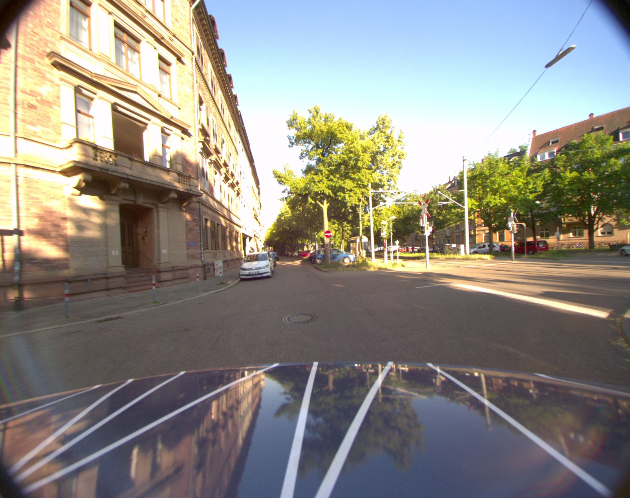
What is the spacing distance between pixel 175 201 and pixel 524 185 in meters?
35.3

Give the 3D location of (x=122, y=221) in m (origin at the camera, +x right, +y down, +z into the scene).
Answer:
(-9.21, -1.40, 10.52)

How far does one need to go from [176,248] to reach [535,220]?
166 feet

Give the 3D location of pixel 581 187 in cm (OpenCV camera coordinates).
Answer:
(3296, -795, 2751)

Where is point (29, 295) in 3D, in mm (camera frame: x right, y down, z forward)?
(-9131, 1406, 7041)

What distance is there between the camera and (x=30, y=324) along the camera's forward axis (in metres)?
6.05

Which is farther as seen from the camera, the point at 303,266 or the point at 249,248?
the point at 249,248

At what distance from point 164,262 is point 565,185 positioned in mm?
44528

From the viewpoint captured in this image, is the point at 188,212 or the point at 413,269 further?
the point at 413,269

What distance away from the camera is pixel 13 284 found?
22.1 ft

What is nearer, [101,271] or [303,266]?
[101,271]

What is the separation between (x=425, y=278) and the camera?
1105 cm

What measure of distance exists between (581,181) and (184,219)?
43.0m

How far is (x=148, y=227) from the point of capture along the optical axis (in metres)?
10.6

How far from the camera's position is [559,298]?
253 inches

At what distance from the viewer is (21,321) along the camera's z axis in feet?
20.3

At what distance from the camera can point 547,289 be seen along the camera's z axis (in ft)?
25.0

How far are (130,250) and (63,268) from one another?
3.14 m

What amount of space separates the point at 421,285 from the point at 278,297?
228 inches

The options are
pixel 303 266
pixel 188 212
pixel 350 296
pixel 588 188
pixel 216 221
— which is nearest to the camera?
pixel 350 296

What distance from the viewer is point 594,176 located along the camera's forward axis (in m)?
27.3

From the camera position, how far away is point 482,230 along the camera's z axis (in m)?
49.9

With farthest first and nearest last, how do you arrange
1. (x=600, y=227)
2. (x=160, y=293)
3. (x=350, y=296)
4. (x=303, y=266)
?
(x=600, y=227)
(x=303, y=266)
(x=160, y=293)
(x=350, y=296)
